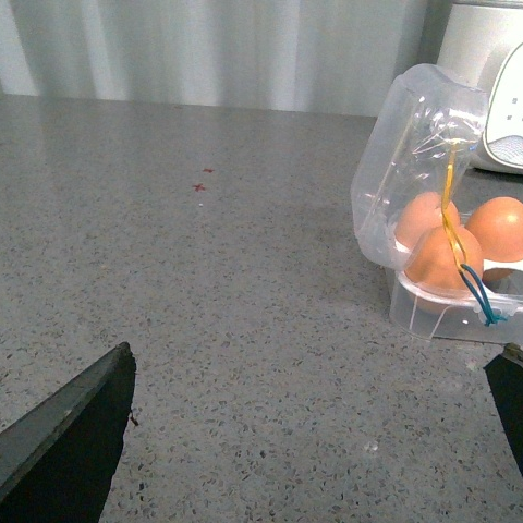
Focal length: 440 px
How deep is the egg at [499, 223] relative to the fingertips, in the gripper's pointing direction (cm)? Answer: Around 17.5 centimetres to go.
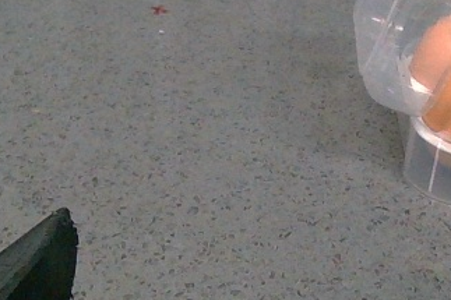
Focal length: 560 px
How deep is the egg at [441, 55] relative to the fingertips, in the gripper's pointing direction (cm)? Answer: Around 14.1 centimetres to go.
